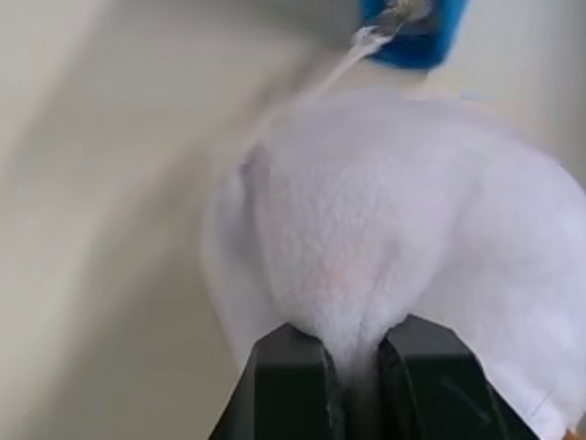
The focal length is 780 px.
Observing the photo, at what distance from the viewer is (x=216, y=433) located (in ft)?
0.240

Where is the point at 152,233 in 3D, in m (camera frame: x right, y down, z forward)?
(-0.029, 0.003, 0.159)

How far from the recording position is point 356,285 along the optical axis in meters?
0.087

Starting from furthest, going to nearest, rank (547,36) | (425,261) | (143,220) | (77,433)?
(547,36) → (143,220) → (77,433) → (425,261)

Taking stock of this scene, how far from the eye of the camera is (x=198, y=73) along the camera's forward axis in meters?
0.184

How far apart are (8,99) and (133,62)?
3.0cm

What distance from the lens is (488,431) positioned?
0.222 feet

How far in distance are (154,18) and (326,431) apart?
5.86 inches

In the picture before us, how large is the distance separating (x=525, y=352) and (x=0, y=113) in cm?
13.0

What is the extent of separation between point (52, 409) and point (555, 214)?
3.60 inches

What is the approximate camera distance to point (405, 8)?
6.73 inches

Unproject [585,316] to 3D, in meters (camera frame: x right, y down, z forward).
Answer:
(0.041, 0.013, 0.108)

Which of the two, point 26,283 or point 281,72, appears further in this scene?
point 281,72

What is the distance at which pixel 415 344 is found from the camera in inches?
3.22

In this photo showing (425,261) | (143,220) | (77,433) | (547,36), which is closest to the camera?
(425,261)

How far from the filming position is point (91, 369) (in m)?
0.141

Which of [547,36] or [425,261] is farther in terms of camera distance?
[547,36]

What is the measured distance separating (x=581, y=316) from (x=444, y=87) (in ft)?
0.292

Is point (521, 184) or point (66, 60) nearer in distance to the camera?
point (521, 184)

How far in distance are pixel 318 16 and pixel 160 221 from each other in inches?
2.74

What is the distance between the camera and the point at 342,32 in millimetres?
191

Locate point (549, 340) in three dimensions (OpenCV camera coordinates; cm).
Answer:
(3.4, 1.6, 10.2)

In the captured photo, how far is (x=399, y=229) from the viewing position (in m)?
0.094
